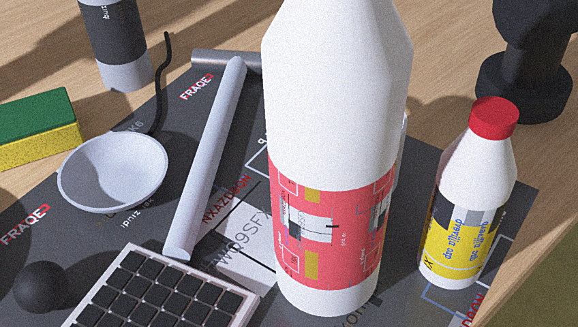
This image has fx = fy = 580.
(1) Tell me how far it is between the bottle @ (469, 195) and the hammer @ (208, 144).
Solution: 27.3 cm.
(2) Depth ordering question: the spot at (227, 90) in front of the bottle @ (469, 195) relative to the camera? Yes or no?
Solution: No.
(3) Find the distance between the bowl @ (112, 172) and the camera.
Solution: 58.4 cm.
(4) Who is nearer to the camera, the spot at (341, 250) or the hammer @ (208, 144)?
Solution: The spot at (341, 250).
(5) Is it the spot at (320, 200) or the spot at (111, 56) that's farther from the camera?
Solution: The spot at (111, 56).
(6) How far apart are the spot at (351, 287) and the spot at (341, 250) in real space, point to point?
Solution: 5.3 cm.
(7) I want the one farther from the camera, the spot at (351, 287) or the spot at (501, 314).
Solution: The spot at (501, 314).
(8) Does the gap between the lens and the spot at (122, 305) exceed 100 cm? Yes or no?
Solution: No.
